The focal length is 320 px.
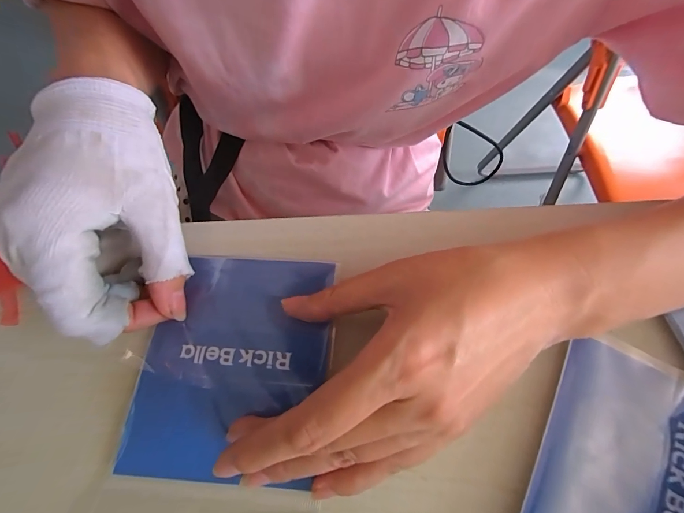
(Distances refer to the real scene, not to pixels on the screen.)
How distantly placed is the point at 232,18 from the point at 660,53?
24.9 centimetres

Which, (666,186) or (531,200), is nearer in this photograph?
(666,186)

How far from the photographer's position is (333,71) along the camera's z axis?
22.0cm

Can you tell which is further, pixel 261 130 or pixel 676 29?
pixel 261 130

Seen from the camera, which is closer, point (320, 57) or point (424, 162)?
point (320, 57)

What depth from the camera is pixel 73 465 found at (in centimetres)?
15.2

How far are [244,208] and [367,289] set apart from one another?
0.907 ft

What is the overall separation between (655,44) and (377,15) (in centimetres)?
16.0

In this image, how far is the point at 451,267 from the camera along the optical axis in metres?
0.140

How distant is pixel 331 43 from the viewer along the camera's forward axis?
202 millimetres

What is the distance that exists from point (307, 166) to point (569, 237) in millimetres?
248

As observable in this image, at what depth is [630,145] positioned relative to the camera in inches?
25.36

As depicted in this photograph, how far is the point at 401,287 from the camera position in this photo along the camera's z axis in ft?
0.463

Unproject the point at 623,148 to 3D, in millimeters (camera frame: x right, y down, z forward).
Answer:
(570, -218, 652)

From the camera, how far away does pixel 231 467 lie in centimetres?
11.8

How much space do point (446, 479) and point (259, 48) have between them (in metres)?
0.254

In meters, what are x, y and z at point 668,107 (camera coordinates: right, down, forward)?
(0.218, -0.100, 0.215)

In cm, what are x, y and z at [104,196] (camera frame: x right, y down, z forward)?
(-10.4, -2.6, 14.1)

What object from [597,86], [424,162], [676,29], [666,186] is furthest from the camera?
[666,186]

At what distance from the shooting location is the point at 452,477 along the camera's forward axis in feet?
0.477

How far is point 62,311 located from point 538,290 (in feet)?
0.632

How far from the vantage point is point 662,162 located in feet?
2.033

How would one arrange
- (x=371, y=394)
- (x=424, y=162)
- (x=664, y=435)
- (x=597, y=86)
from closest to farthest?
(x=371, y=394) < (x=664, y=435) < (x=424, y=162) < (x=597, y=86)
